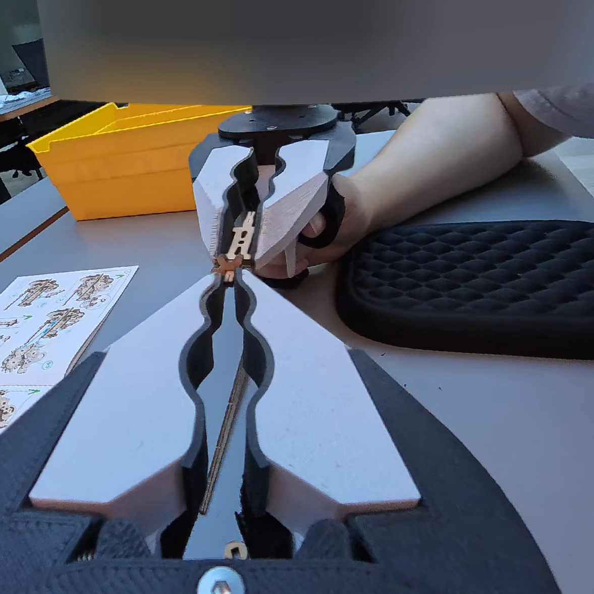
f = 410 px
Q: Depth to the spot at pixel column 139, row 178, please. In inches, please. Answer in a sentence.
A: From where the picture was taken, the spot at pixel column 139, row 178 is about 17.5 inches away.
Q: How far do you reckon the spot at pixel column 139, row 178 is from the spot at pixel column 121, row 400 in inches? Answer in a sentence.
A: The real-world distance between the spot at pixel column 139, row 178 and the spot at pixel column 121, row 400 is approximately 16.8 inches.
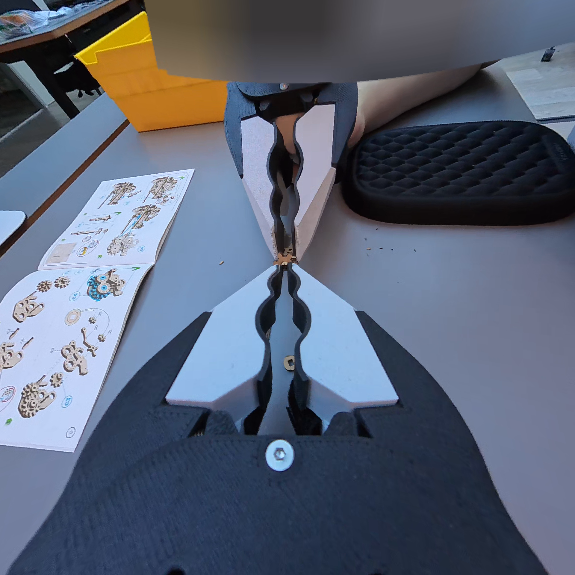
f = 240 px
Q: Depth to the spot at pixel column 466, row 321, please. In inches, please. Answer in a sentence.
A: From where the picture was taken, the spot at pixel column 466, row 321 is about 6.2 inches away.
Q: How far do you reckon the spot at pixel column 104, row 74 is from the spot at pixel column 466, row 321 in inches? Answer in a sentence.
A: The real-world distance between the spot at pixel column 104, row 74 and the spot at pixel column 466, row 321 is approximately 20.3 inches.
